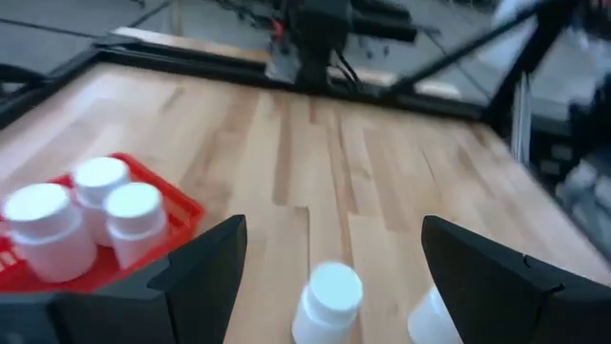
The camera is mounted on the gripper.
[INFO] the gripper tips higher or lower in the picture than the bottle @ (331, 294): higher
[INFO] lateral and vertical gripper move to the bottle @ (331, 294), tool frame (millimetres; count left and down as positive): -5, 84
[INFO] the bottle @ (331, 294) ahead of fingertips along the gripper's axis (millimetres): 63
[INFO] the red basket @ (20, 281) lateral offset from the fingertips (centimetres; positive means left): 22.9
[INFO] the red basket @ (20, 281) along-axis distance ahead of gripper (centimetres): 9.4
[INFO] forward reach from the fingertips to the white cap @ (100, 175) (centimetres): 12.1
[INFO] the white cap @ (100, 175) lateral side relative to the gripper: left
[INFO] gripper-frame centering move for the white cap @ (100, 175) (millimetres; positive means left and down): 167, 24
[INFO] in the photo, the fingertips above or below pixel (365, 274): above
